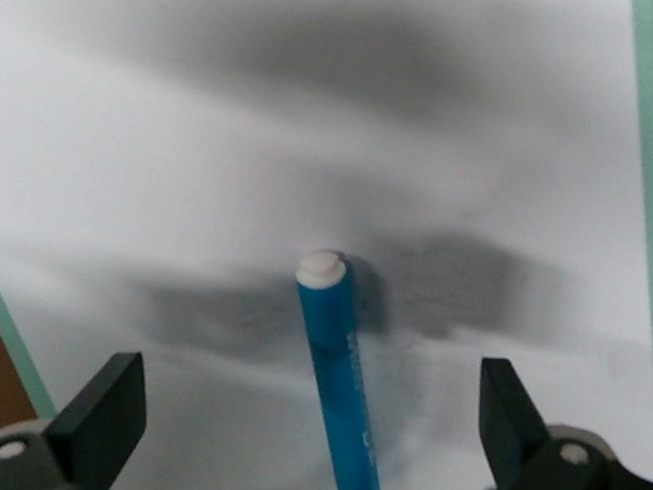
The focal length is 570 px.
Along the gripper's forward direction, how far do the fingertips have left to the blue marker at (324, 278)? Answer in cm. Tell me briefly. Estimated 1.2 cm.
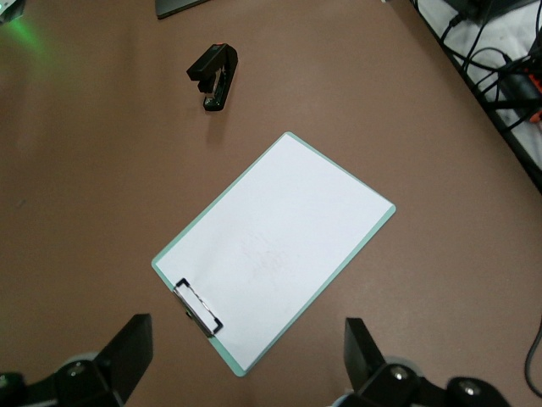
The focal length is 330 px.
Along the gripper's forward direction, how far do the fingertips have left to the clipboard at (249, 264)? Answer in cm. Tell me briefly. Estimated 30.0 cm.
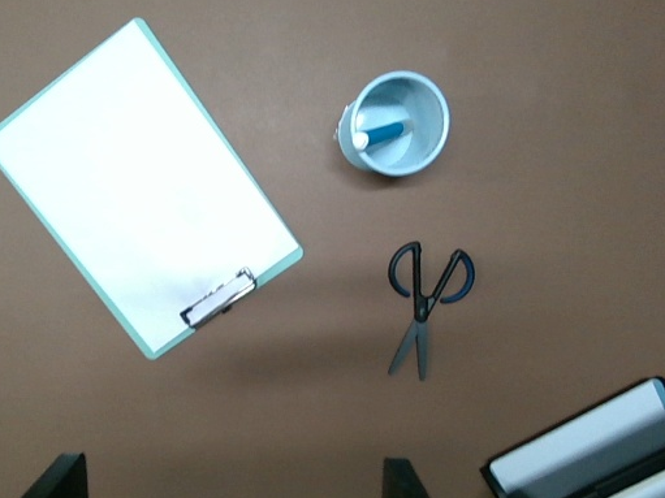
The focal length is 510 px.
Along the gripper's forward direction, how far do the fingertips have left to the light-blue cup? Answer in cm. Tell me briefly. Estimated 36.7 cm.
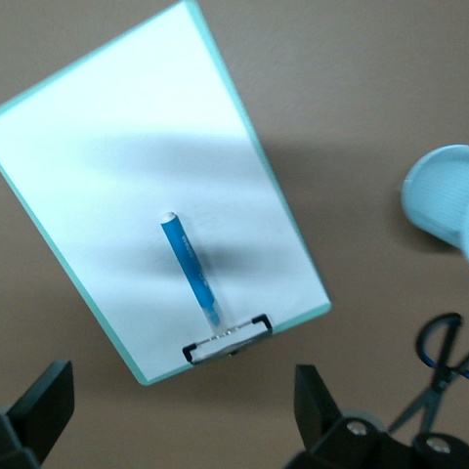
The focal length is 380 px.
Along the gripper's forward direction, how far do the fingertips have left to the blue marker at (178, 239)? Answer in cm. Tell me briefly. Estimated 18.9 cm.
